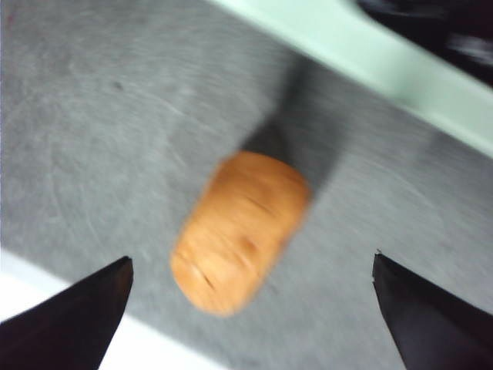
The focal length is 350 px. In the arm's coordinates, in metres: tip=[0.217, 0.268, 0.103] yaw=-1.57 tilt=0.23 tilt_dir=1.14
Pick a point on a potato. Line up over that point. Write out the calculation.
Potato: pixel (239, 230)
Going straight down, the gripper lands at: (269, 233)
Offset right in the image ≈ -0.012 m
Offset up in the image ≈ 0.000 m
Image right, in the arm's axes = (cos(yaw), sin(yaw)) = (cos(-1.57), sin(-1.57)) = (0.001, -1.000)
Image up, in the arm's axes = (-sin(yaw), cos(yaw)) = (1.000, 0.001)
Move = offset right × image right + offset up × image up = -0.012 × (0.001, -1.000) + 0.000 × (1.000, 0.001) = (0.000, 0.012) m
Goal = tip + move = (0.217, 0.268) + (0.000, 0.012) = (0.217, 0.280) m
Distance to move = √(0.000² + 0.012²) = 0.012 m
Lined up before the move (within 0.02 m)? 0.012 < 0.02, so yes
